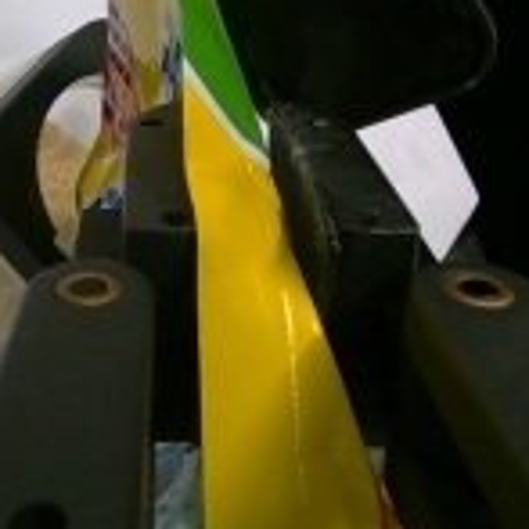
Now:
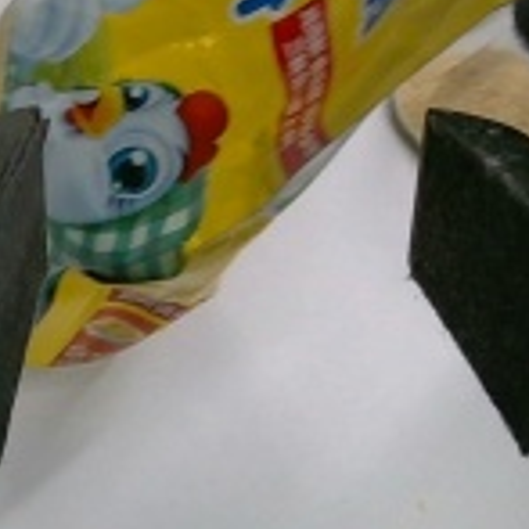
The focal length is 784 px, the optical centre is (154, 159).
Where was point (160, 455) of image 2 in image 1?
out of view
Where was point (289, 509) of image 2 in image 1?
out of view
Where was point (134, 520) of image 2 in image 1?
out of view
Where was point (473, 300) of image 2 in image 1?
on the gripper
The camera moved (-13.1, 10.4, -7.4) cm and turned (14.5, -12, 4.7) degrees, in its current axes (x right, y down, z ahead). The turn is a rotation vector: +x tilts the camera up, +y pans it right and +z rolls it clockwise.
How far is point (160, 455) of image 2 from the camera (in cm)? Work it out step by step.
Match in image 1: out of view, so can't triangulate
Depth by eye ≈ 21.1 cm
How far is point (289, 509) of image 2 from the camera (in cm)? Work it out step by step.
Match in image 1: out of view, so can't triangulate
Depth by eye ≈ 22.2 cm
